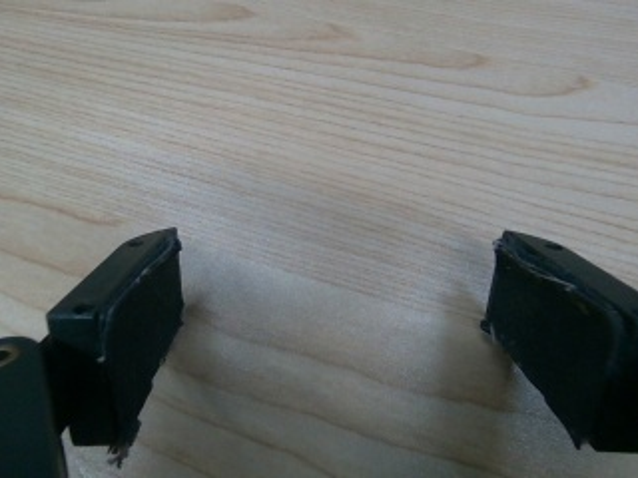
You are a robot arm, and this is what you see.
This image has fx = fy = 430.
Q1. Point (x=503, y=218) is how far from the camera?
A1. 4.7 inches

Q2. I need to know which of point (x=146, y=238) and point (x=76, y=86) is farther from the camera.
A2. point (x=76, y=86)

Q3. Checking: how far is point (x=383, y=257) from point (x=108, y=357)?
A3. 2.8 inches

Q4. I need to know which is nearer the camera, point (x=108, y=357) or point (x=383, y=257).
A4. point (x=108, y=357)

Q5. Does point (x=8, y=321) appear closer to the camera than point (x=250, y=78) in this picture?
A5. yes

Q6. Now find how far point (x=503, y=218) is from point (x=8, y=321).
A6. 5.1 inches

